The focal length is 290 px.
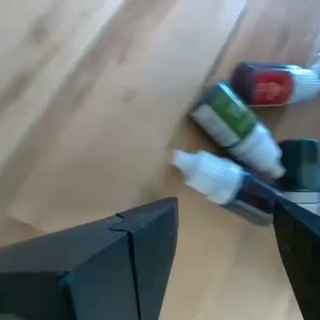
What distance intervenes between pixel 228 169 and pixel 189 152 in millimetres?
19

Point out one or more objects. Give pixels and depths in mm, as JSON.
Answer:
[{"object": "white cap", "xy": [223, 181], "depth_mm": 106}, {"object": "green-labelled bottle", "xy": [235, 124], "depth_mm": 109}]

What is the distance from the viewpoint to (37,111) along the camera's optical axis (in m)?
0.11

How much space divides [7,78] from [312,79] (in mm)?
124

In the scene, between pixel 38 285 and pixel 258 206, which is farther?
pixel 258 206

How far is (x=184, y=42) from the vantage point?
125 mm

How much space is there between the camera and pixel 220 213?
12.2 centimetres

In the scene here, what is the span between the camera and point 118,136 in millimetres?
113

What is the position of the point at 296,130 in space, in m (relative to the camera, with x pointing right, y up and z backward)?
(0.070, 0.015, -0.139)

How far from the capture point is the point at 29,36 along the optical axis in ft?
0.35

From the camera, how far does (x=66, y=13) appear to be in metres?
0.11

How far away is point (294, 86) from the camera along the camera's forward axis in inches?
4.76

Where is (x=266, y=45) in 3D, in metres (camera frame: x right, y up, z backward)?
(0.053, 0.057, -0.138)

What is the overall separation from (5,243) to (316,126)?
0.15 meters

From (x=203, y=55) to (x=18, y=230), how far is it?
0.10m

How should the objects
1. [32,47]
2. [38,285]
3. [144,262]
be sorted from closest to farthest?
[38,285]
[144,262]
[32,47]

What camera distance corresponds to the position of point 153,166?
116mm
